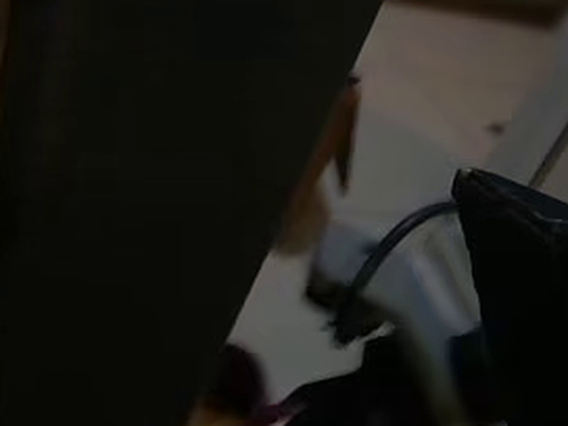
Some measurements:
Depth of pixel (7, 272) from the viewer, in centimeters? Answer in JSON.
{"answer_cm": 11.1}
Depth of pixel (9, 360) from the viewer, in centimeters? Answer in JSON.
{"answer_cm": 12.5}
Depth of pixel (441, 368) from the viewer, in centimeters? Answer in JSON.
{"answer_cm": 35.8}
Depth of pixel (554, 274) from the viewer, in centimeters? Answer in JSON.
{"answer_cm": 9.0}
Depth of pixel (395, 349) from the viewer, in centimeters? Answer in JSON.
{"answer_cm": 37.9}
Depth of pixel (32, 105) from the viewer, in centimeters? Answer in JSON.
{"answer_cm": 9.3}
